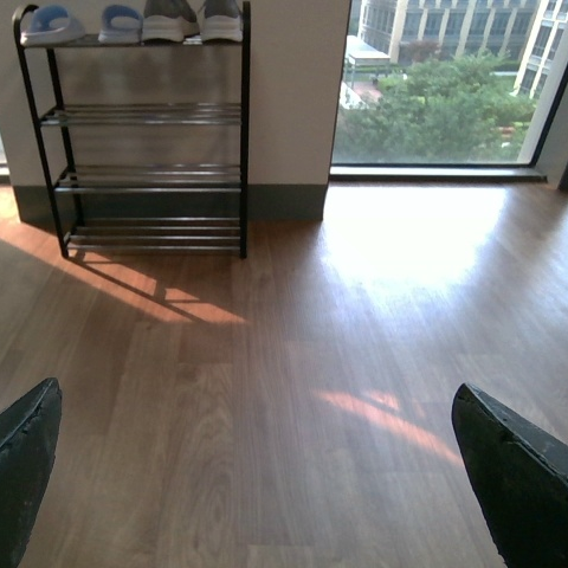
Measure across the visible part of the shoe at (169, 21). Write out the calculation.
True span ≈ 11.9 cm
Opposite edges: (143, 21), (197, 21)
Apparent span = 197 - 143 = 54 px
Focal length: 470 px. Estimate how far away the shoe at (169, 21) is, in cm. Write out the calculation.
Depth = focal length · true span / apparent span = 470 · 11.9 / 54 = 103.6 cm
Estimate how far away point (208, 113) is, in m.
1.259
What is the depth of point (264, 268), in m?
1.194
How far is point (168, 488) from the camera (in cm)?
68.3
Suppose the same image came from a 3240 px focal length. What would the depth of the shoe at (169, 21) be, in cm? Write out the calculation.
Depth = focal length · true span / apparent span = 3240 · 11.9 / 54 = 714.0 cm
